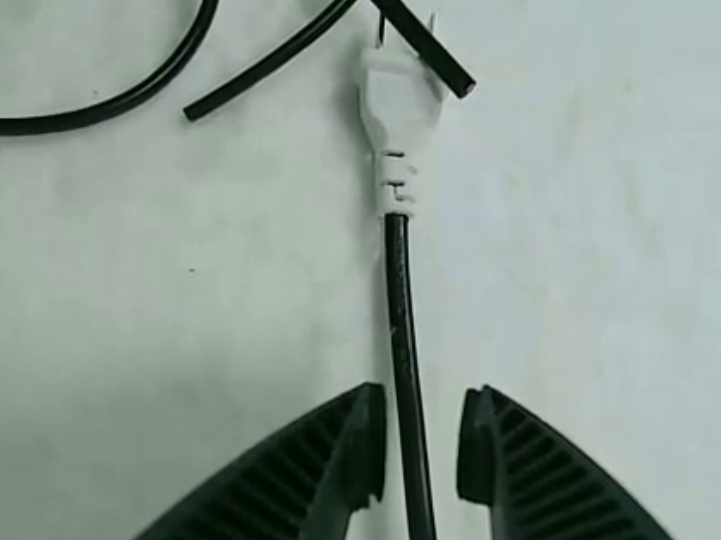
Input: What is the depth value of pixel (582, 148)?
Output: 19.6 centimeters
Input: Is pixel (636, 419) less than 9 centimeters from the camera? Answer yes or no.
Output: No
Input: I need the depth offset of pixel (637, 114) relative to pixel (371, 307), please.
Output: 3.0 centimeters
